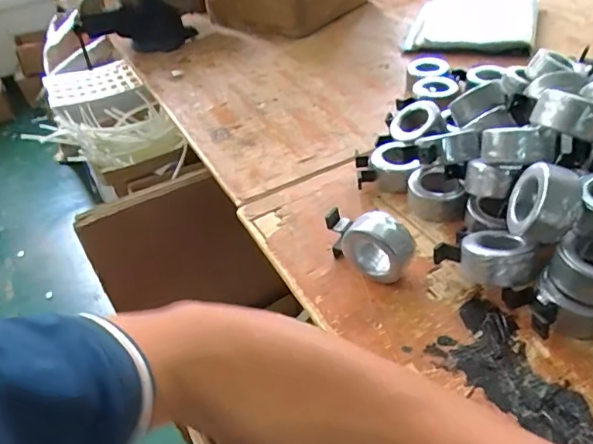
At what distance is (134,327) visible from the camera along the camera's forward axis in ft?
0.894

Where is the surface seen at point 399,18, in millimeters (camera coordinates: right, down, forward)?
(258, -508, 1205)

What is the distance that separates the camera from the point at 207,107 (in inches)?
35.11

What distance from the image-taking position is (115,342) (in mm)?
240

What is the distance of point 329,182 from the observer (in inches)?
26.35

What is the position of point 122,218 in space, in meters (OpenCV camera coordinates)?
(-0.292, -0.006, 0.811)

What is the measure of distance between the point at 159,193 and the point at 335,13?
70.3 cm

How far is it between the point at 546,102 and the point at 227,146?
18.43 inches

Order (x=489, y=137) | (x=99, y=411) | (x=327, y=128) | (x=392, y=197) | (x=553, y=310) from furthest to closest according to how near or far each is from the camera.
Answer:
(x=327, y=128) → (x=392, y=197) → (x=489, y=137) → (x=553, y=310) → (x=99, y=411)

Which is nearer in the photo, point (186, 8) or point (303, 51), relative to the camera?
point (303, 51)

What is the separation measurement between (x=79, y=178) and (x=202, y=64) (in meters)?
1.533

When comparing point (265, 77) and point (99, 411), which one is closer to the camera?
point (99, 411)

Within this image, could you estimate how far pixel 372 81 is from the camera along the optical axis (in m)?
0.909

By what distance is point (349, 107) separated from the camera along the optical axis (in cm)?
85.0

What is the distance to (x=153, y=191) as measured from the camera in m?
0.811

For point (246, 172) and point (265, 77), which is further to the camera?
point (265, 77)

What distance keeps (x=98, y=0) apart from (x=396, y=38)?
0.678 meters

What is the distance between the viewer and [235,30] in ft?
4.219

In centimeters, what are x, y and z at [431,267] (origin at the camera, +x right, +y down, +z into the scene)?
(14.7, 4.9, 52.7)

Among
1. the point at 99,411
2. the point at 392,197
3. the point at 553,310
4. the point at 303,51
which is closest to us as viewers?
the point at 99,411

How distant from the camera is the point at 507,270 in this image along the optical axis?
463 mm

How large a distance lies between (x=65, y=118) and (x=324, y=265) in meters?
1.075

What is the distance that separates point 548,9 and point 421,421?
47.00 inches
